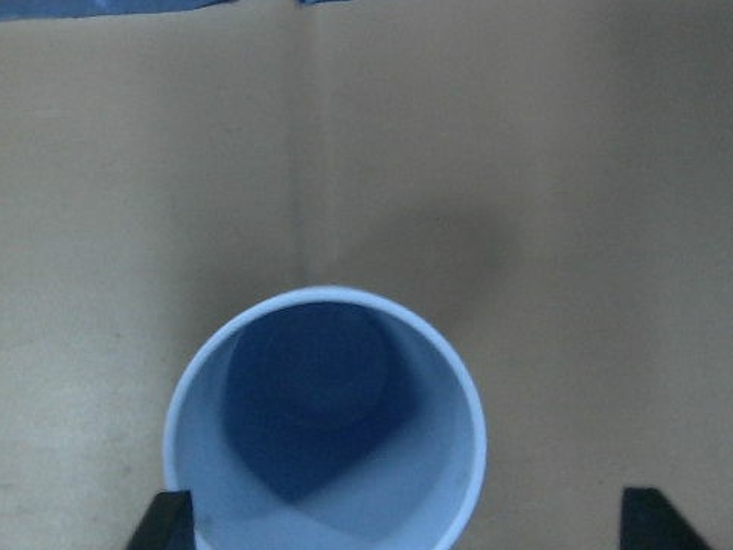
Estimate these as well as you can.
The camera depth at point (364, 40) is 26.5 cm.
The direct distance between point (418, 278) and point (293, 32) works out to 10.6 cm.
In camera coordinates, point (584, 238) has a depth of 27.5 cm.
Point (441, 535) has a depth from the camera of 17.8 cm.
From point (723, 526) to point (208, 151) it is 25.3 cm.
